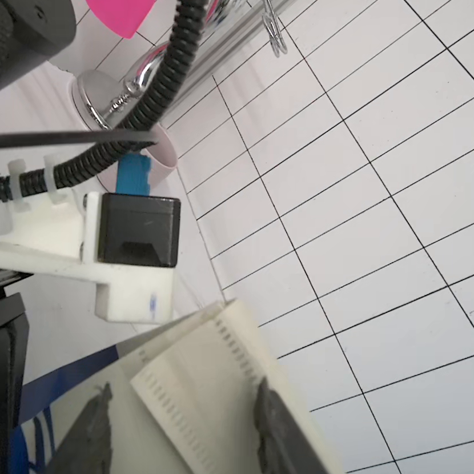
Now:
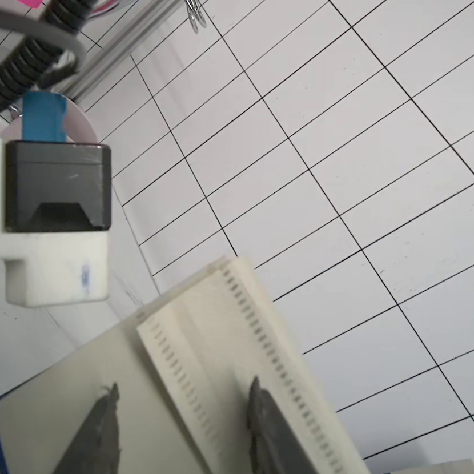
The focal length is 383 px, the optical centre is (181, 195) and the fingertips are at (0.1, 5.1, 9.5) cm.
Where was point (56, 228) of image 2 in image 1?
[133, 262]
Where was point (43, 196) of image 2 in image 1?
[126, 236]
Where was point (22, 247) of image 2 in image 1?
[108, 274]
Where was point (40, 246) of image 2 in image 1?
[121, 275]
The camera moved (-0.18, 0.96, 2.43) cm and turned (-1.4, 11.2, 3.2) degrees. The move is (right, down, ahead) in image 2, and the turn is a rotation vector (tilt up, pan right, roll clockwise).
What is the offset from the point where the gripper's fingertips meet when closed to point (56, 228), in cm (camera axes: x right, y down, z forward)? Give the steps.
Same point in image 1: (133, 262)
Lens distortion: small, but non-square pixels can throw off triangulation
Estimated depth ≈ 11.9 cm
Right of the camera = (x - centre x) · depth / focal length = (56 - 181) · 11.9 / 383 = -3.9 cm
Down from the camera = (y - centre y) · depth / focal length = (228 - 195) · 11.9 / 383 = 1.0 cm
From the fingertips = (right, down, depth) - fingertips = (-3.9, 1.0, 11.9) - (0.1, 5.1, 9.5) = (-4.0, -4.1, 2.4) cm
Between the fingers? no
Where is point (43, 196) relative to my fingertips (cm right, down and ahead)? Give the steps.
Same point in image 1: (126, 236)
Lens distortion: small, but non-square pixels can throw off triangulation
Estimated depth ≈ 11.6 cm
Right of the camera = (x - centre x) · depth / focal length = (43 - 181) · 11.6 / 383 = -4.2 cm
Down from the camera = (y - centre y) · depth / focal length = (196 - 195) · 11.6 / 383 = 0.0 cm
From the fingertips = (right, down, depth) - fingertips = (-4.2, 0.0, 11.6) - (0.1, 5.1, 9.5) = (-4.3, -5.1, 2.1) cm
Between the fingers? no
